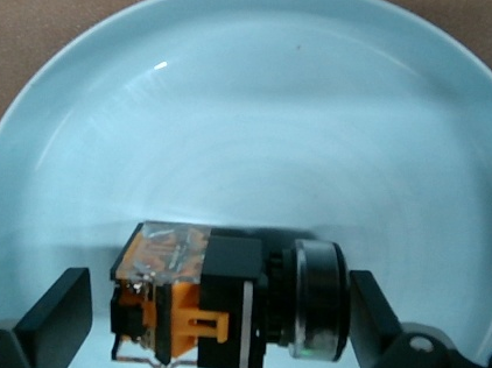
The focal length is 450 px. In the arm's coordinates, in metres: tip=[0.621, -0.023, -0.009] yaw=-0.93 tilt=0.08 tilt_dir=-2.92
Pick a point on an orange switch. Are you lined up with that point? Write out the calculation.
Orange switch: pixel (226, 302)
Where the gripper would land: (218, 296)
Error right in the image: about 0.006 m
Error up in the image: about 0.020 m
Image right, in the arm's axes = (cos(yaw), sin(yaw)) = (cos(-0.93), sin(-0.93)) = (0.598, -0.802)
Image up, in the arm's axes = (-sin(yaw), cos(yaw)) = (0.802, 0.598)
Move = error right * image right + error up * image up = 0.006 * (0.598, -0.802) + 0.020 * (0.802, 0.598) = (0.020, 0.007) m
Goal = tip + move = (0.621, -0.023) + (0.020, 0.007) = (0.641, -0.016) m
Distance to move = sqrt(0.020^2 + 0.007^2) = 0.021 m
Lined up (within 0.02 m)? 0.021 >= 0.02, so no
